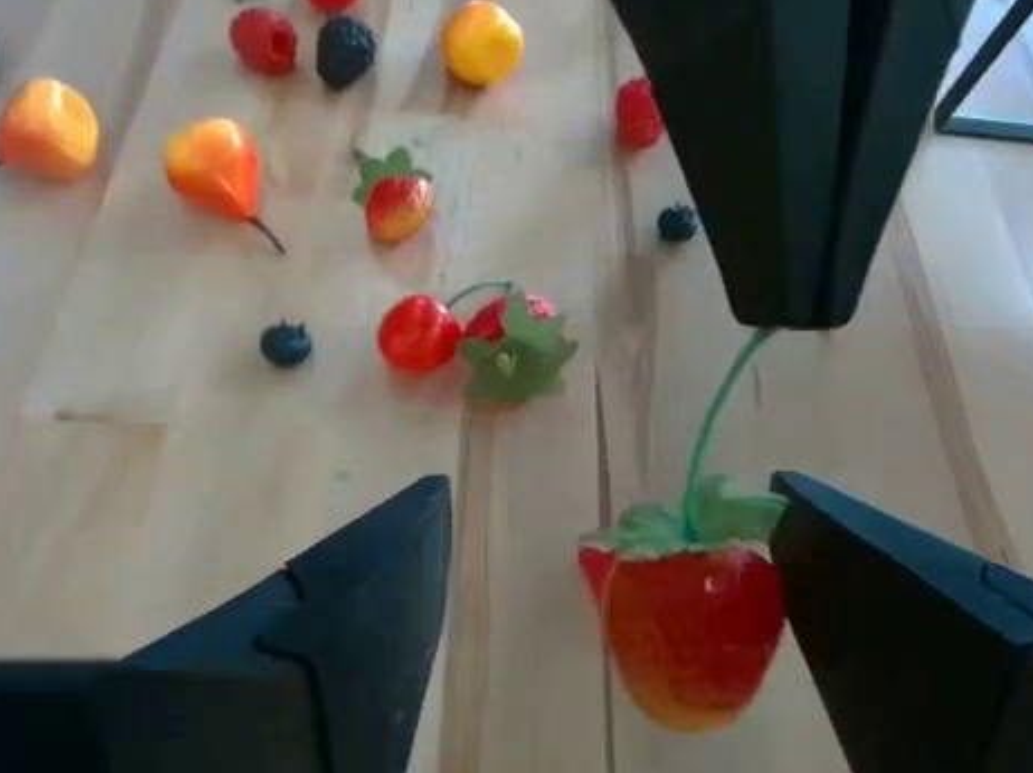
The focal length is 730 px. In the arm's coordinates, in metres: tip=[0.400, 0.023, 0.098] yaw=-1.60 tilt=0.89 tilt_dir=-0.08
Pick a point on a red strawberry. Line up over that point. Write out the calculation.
Red strawberry: at (685, 628)
Going straight down, the gripper lands at: (565, 652)
Offset right in the image ~ 0.005 m
Offset up in the image ~ -0.020 m, after correcting for the viewing angle (in raw pixels, the point is above the landing spot)
Image right, in the arm's axes = (cos(yaw), sin(yaw)) = (cos(-1.60), sin(-1.60)) = (-0.029, -1.000)
Image up, in the arm's axes = (-sin(yaw), cos(yaw)) = (1.000, -0.029)
Move = offset right * image right + offset up * image up = 0.005 * (-0.029, -1.000) + (-0.020) * (1.000, -0.029) = (-0.020, -0.004) m
Target = tip + move = (0.400, 0.023) + (-0.020, -0.004) = (0.380, 0.019) m
Length of the move = sqrt((-0.020)**2 + (-0.004)**2) = 0.02040 m
Lined up already (within 0.02 m)? 0.02040 >= 0.02, so no
